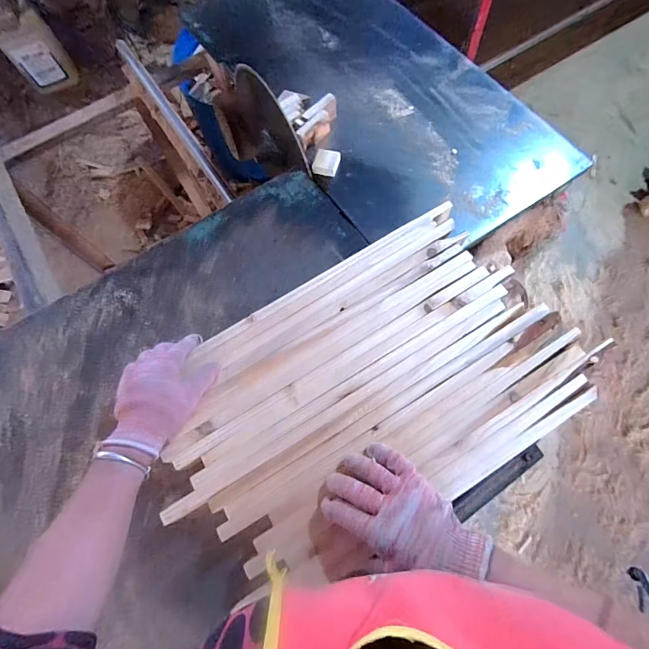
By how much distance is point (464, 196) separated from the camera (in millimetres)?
634

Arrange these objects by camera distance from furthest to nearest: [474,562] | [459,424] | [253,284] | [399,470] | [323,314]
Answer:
[253,284] → [323,314] → [459,424] → [399,470] → [474,562]

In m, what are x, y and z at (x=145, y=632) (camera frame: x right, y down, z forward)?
(-0.209, 0.360, 0.422)

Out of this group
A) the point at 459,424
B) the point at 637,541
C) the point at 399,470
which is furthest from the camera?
the point at 637,541

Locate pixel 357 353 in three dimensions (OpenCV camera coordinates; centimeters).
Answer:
(4.5, 3.9, 49.1)

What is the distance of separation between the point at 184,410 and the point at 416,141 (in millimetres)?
610

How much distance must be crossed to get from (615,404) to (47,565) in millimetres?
1705

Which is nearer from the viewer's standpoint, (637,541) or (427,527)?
(427,527)

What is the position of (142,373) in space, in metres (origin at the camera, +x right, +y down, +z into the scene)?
(-0.225, 0.060, 0.447)

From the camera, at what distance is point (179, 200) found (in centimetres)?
170.5

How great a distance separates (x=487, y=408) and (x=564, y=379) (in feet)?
0.363

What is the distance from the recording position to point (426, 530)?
376 millimetres

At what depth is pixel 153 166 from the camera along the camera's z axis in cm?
167.1

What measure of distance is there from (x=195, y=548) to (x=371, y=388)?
304 mm

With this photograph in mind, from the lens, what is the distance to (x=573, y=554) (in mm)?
1178

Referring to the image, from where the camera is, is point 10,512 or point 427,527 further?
point 10,512

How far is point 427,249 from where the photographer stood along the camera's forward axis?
0.545 m

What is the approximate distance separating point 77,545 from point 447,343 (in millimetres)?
463

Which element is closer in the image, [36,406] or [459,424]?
[459,424]

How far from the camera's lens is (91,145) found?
70.45 inches

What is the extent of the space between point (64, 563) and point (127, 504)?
6.9 centimetres

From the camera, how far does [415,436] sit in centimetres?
45.4

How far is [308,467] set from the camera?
1.474 feet
